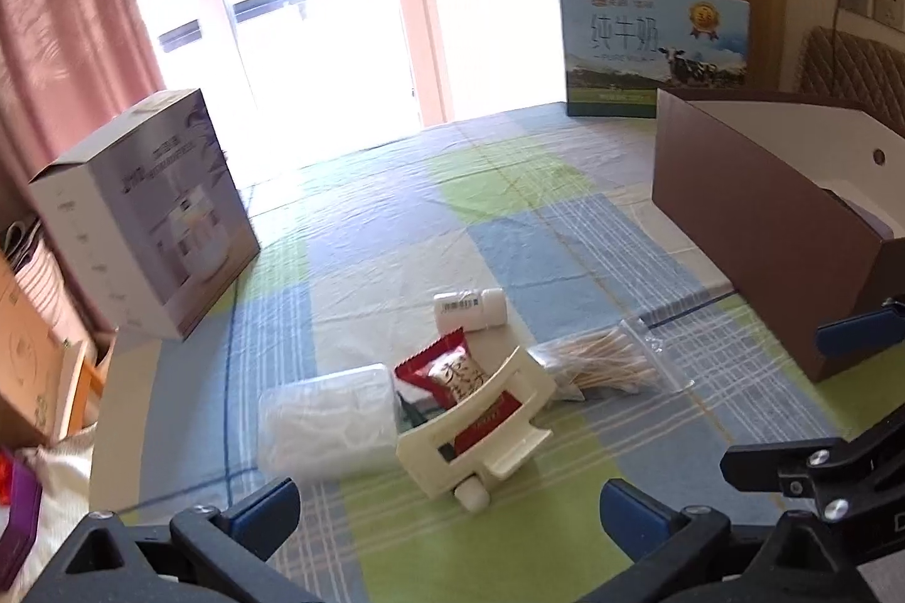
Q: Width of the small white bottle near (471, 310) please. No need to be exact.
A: Roughly 0.03m
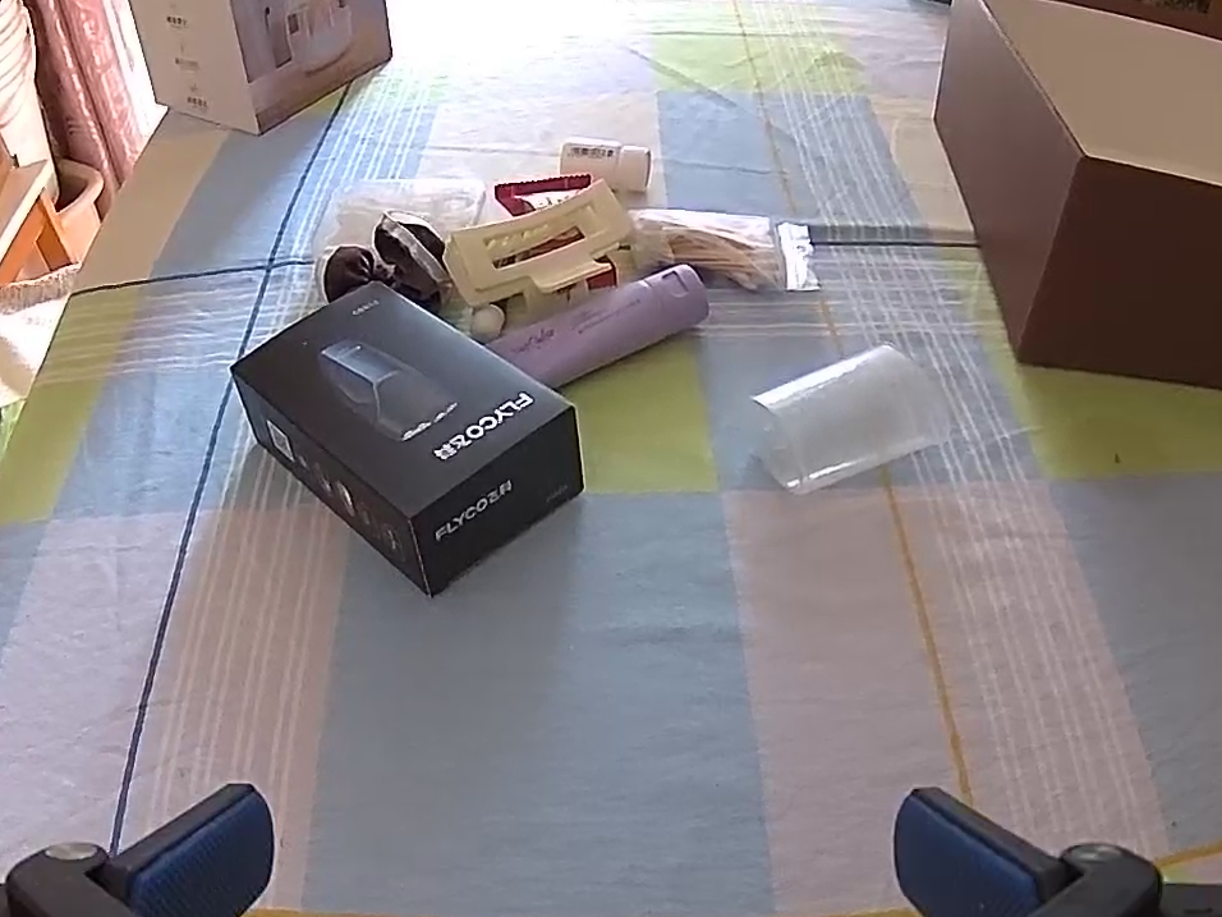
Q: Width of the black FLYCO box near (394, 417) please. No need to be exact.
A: Roughly 0.08m
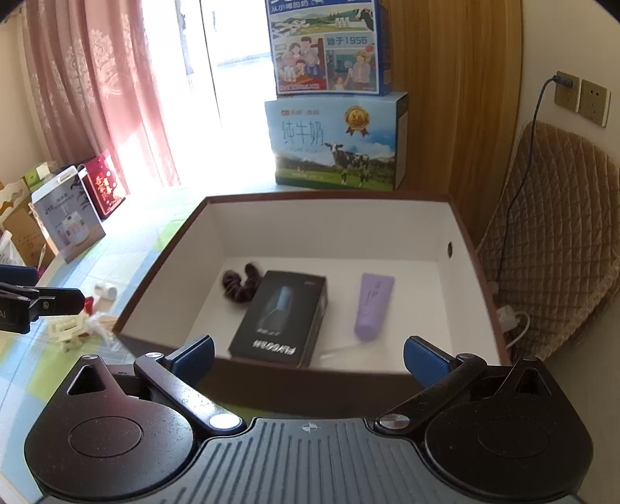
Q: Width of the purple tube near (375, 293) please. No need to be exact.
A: Roughly 0.03m
